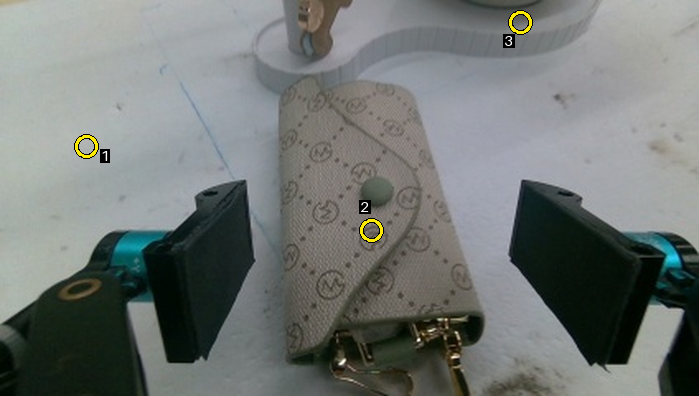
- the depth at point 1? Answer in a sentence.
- The camera sees point 1 at a depth of 16.5 cm.
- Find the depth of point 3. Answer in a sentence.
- Measured from the camera, point 3 is 21.0 cm away.
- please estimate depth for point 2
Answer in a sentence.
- Point 2 lies at roughly 10.9 cm from the camera.
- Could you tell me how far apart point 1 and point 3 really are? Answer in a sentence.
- The 3D distance between point 1 and point 3 comes to 24.1 cm.
